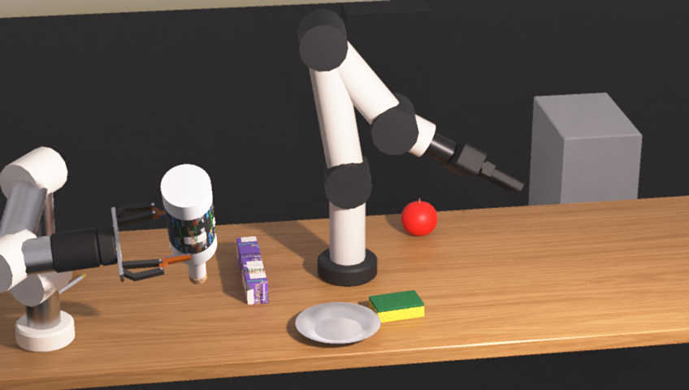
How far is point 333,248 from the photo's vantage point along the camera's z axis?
294.3 cm

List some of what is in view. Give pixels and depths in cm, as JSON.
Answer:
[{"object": "sponge", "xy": [397, 305], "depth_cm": 281.2}, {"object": "bottle", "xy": [190, 217], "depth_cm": 241.4}]

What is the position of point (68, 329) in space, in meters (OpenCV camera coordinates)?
(-0.479, 0.233, 2.729)

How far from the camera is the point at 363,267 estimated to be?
2.934 metres

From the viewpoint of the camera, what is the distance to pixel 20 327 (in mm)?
2730

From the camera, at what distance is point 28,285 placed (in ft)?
8.770

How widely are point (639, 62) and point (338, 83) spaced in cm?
416.9

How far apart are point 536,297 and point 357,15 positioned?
2111 millimetres

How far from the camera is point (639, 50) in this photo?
689.7cm

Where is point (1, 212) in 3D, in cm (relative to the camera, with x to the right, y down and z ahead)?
(-117.3, 6.0, 537.4)

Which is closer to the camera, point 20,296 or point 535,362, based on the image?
point 20,296

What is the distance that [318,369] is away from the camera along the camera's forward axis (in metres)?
2.715

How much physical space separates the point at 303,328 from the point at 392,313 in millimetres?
164

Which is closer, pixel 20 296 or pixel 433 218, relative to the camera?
pixel 20 296

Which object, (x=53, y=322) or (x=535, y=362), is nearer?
(x=53, y=322)

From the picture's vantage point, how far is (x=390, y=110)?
2.824m

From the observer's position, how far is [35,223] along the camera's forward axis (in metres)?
2.547

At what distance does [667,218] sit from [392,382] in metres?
1.337
